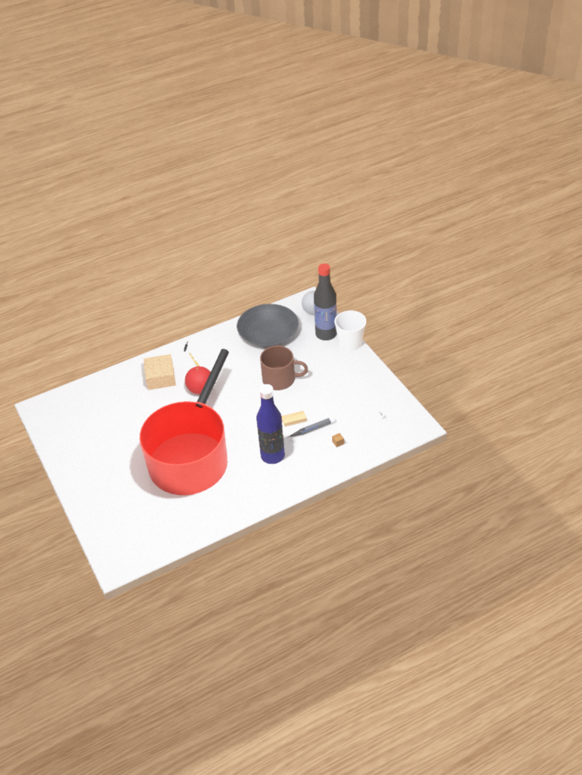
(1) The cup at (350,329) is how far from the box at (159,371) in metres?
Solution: 0.53
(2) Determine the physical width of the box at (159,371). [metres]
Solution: 0.07
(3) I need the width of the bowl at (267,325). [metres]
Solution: 0.17
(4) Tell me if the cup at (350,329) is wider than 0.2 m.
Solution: no
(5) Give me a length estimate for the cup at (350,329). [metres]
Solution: 0.11
